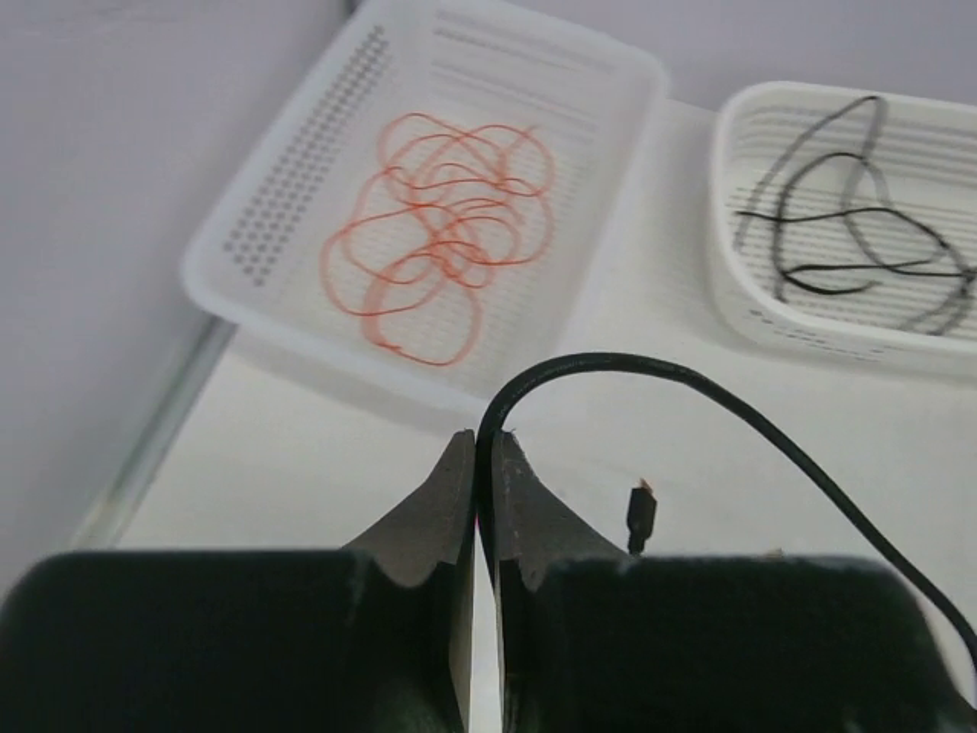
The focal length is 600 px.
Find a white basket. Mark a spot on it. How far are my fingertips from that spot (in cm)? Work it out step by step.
Where the fingertips would meet: at (485, 445), depth ≈ 14.9 cm
White basket: at (469, 61), depth ≈ 55.0 cm
Ahead = object depth - fingertip depth = 55.0 - 14.9 = 40.1 cm
Right of the fingertips ≈ -2.0 cm
Down from the fingertips ≈ -30.8 cm
Distance = √(ahead² + right² + down²) = √(40.1² + (-2.0)² + (-30.8)²) = 50.6 cm
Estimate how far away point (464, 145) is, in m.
0.567
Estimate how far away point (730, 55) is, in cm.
55.5
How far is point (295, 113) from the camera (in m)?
0.453
